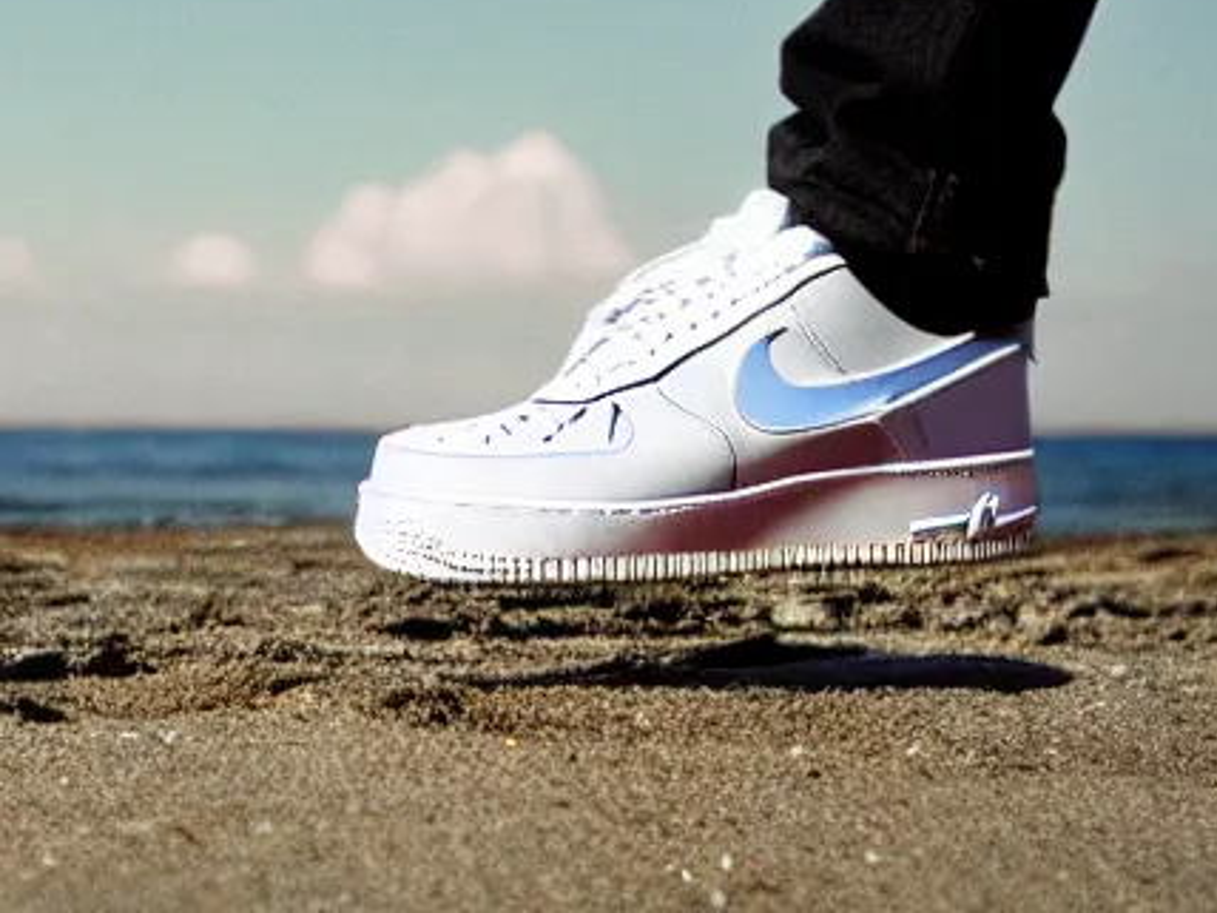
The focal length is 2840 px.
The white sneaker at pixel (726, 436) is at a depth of 1.25 metres.
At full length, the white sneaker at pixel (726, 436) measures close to 0.29 metres.
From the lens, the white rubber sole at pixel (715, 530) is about 1.25 metres away.
